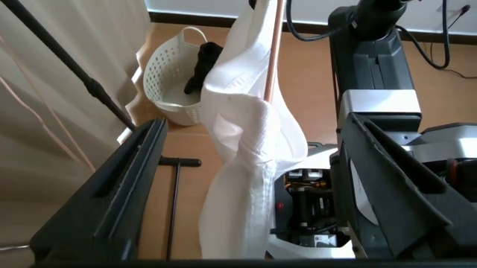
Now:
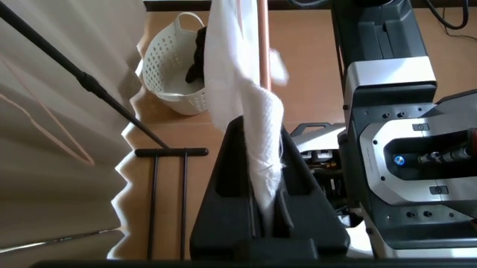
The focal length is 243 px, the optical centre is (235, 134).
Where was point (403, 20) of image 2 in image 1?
[394, 55]
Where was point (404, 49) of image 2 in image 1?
[393, 81]
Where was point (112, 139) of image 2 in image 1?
[109, 143]
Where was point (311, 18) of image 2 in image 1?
[309, 42]
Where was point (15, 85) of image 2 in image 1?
[20, 85]
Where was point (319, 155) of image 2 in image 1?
[309, 174]
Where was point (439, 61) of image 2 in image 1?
[425, 94]
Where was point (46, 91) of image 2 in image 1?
[49, 93]
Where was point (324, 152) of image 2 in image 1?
[315, 171]
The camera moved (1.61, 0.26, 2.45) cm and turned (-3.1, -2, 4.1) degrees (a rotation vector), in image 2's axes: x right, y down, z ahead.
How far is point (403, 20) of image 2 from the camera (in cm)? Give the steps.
Same point in image 1: (394, 55)
Lens distortion: small
Corrected for the turn = (394, 55) rotated by (3.1, 2, -4.1) degrees = (403, 26)
Parallax in y = 26 − 20 = 6 px, too small to triangulate
Depth by eye ≈ 46.3 cm
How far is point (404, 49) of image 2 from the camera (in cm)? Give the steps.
Same point in image 1: (393, 81)
Lens distortion: small
Corrected for the turn = (393, 81) rotated by (3.1, 2, -4.1) degrees = (403, 54)
Parallax in y = 54 − 49 = 5 px, too small to triangulate
Depth by eye ≈ 44.5 cm
